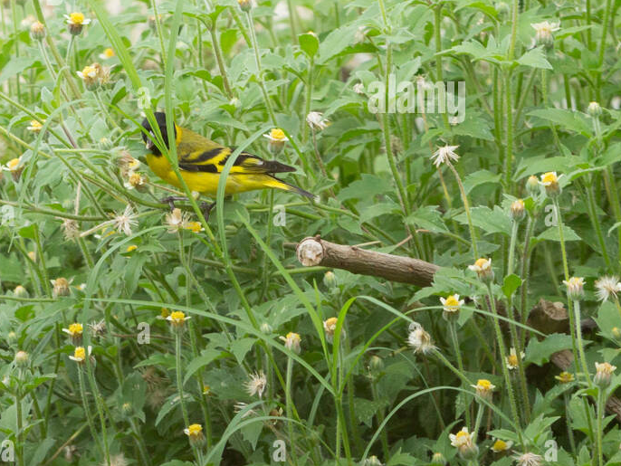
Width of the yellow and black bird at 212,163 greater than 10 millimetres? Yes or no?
yes
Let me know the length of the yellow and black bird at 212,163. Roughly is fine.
The maximum extent of the yellow and black bird at 212,163 is roughly 113 millimetres.
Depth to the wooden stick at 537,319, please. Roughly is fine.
From where the picture was taken, the wooden stick at 537,319 is about 1000 millimetres away.
